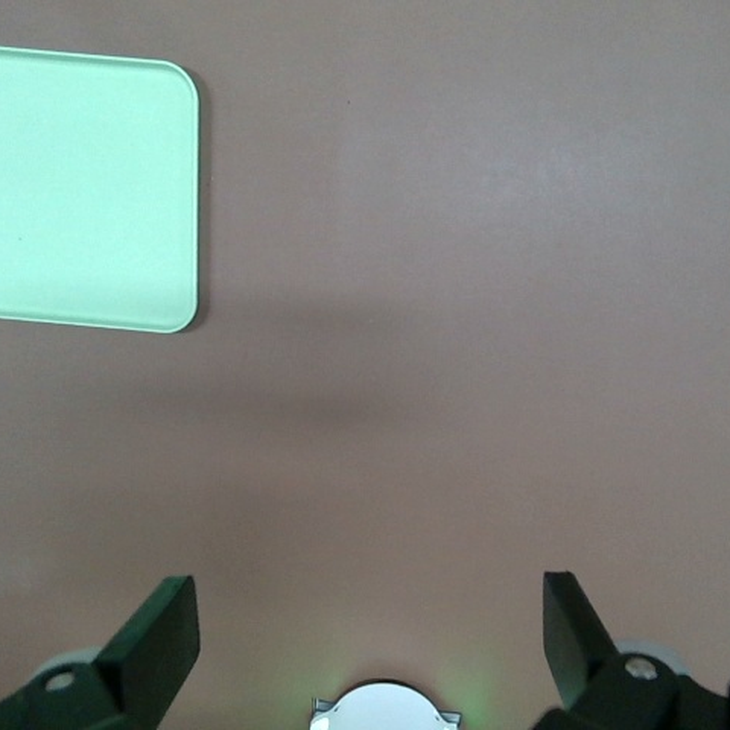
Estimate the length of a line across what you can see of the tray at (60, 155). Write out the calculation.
Physical size: about 26.7 cm
Edge pixels: (57, 322), (59, 53)
Size in pixels = sqrt((59 - 57)^2 + (322 - 53)^2) = 269 px
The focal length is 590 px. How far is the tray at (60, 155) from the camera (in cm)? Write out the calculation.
Depth = focal length * physical size / size in pixels = 590 * 26.7 / 269 = 58.6 cm
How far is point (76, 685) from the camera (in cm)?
10.2
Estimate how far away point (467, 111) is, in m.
0.565
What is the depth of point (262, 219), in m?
0.596
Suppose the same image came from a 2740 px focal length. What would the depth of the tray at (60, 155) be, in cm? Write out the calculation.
Depth = focal length * physical size / size in pixels = 2740 * 26.7 / 269 = 272.0 cm
